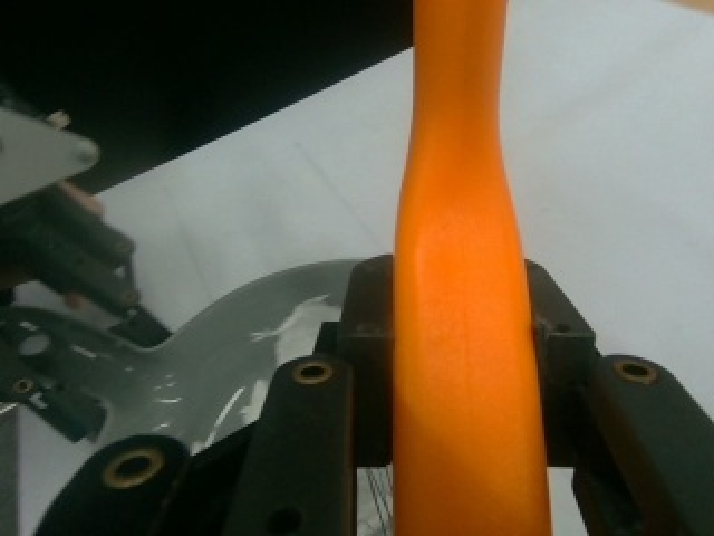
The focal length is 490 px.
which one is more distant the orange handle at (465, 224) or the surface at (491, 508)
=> the orange handle at (465, 224)
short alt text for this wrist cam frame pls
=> Gripper holding a utensil over a work surface
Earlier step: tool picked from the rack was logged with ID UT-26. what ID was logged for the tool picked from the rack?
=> UT-26
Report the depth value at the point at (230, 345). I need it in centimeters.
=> 22.6 cm
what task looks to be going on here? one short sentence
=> A robot gripper is holding an orange handle while a second gripper holds a grey, translucent-looking item.
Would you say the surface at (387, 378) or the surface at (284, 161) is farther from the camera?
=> the surface at (284, 161)
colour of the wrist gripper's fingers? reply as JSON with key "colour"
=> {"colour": "black"}
